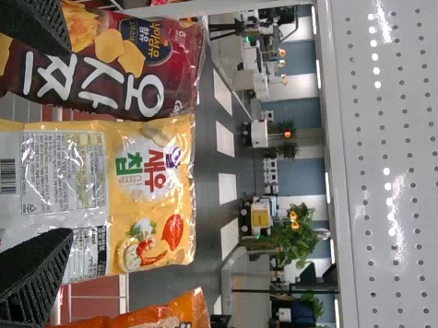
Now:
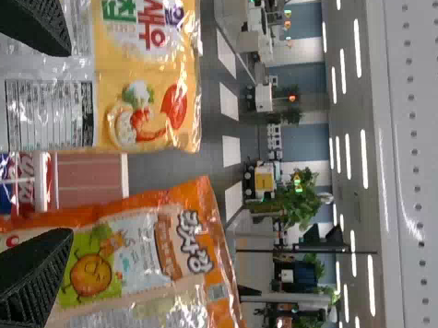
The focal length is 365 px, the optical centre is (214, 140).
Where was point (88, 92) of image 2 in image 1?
[102, 234]
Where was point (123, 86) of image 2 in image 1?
[131, 224]
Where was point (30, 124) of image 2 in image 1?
hidden
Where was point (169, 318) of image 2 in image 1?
out of view
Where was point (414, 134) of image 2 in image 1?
[371, 264]
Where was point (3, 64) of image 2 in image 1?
[37, 222]
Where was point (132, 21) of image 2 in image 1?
[139, 172]
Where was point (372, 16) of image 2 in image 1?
[335, 164]
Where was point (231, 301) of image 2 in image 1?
out of view
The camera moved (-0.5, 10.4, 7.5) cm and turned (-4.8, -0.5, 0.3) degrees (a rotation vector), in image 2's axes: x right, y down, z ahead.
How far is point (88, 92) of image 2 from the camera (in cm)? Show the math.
In image 1: (102, 234)
Lens distortion: small
With the camera's turn undone = (102, 234) rotated by (4.8, 0.5, -0.3) degrees = (108, 202)
Shift in y = 202 - 92 = 110 px
Pixels from centre = 202 - 140 = 62 px
Depth = (focal length * move down - pixels from centre * move ahead) / shift = (365 * 10.4 - 62 * 7.5) / 110 = (3796 - 465) / 110 = 3331 / 110 = 30.3 cm
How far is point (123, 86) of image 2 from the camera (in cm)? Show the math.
In image 1: (131, 224)
Lens distortion: small
With the camera's turn undone = (131, 224) rotated by (4.8, 0.5, -0.3) degrees = (136, 193)
Shift in y = 193 - 86 = 107 px
Pixels from centre = 193 - 140 = 53 px
Depth = (focal length * move down - pixels from centre * move ahead) / shift = (365 * 10.4 - 53 * 7.5) / 107 = (3796 - 397.5) / 107 = 3398.5 / 107 = 31.8 cm
